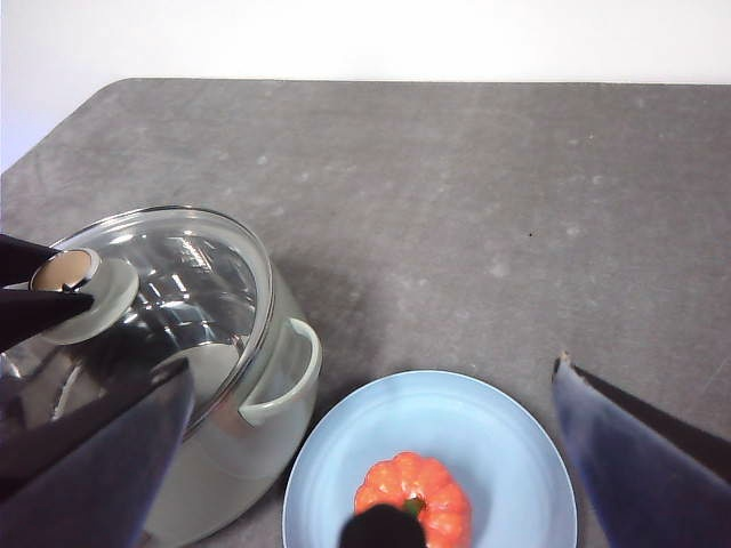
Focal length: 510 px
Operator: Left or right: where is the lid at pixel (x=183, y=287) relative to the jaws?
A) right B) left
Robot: B
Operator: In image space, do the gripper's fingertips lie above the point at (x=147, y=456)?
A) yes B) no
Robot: A
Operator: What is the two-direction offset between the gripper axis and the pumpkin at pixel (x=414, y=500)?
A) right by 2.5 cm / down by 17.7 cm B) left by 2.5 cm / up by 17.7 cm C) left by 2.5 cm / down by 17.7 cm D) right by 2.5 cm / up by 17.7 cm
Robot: A
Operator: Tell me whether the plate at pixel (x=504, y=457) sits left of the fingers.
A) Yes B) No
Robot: B
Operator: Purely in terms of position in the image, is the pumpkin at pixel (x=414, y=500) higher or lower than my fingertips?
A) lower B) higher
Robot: A
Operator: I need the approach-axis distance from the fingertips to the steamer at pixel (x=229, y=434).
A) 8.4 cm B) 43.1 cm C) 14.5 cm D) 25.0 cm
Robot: C
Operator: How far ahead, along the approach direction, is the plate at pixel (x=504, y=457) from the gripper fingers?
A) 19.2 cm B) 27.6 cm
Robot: A
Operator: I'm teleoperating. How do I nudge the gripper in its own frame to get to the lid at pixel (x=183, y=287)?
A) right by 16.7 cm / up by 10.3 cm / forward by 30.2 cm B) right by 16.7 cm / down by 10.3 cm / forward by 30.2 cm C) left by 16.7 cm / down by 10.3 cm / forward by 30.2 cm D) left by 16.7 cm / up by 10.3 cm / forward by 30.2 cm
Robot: C
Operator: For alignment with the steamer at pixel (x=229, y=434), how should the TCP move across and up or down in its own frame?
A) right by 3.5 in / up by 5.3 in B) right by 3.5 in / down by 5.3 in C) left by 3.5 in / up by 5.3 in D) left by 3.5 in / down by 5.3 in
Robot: D
